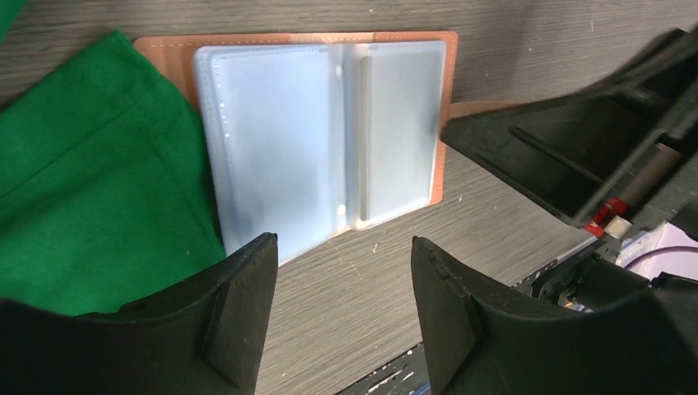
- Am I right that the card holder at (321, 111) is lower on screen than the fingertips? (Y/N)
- N
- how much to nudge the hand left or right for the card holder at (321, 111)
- 10 mm left
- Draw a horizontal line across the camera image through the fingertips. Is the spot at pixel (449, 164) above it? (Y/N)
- Y
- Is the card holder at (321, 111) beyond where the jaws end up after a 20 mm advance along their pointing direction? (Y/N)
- Y
